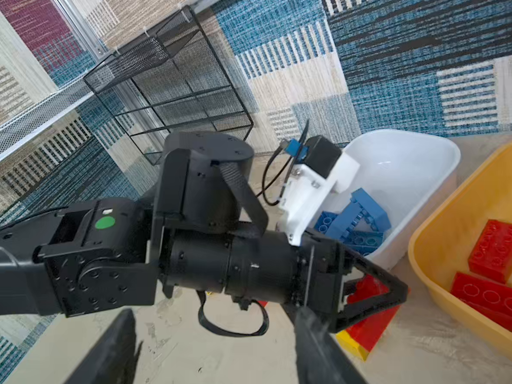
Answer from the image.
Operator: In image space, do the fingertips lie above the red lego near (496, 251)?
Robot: Nope.
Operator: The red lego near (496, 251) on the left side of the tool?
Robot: Nope.
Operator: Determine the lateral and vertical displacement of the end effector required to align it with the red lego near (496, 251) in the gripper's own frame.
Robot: 12.2 inches to the right, 5.7 inches down.
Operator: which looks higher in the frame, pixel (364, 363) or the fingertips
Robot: The fingertips.
